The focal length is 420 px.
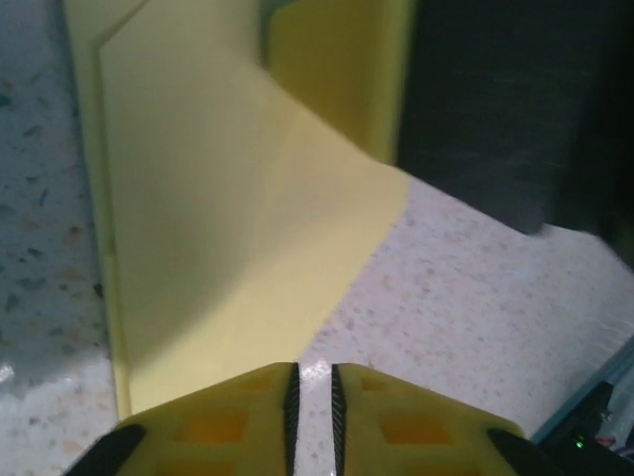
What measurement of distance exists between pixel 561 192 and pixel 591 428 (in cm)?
46.9

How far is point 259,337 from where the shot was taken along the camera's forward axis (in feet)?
0.409

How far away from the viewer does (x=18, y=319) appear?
0.273ft

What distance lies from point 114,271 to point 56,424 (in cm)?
3.9

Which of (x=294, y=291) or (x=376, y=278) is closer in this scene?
(x=294, y=291)

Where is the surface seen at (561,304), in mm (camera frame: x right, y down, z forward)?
(165, 44, 281)

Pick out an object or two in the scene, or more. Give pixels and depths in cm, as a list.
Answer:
- paper [235,210]: 10.6 cm

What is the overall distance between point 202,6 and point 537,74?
6.6 cm

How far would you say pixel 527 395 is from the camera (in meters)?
0.298

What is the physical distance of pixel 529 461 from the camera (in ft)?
0.183

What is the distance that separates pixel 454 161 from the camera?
76 mm

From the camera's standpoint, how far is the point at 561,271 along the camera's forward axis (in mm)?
262

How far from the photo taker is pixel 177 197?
0.313 feet

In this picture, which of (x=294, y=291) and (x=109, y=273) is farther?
(x=294, y=291)

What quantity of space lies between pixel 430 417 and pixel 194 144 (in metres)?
0.073

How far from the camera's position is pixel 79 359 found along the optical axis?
93mm

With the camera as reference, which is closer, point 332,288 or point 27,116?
point 27,116

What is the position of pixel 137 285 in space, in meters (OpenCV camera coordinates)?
(-0.042, 0.011, 0.096)
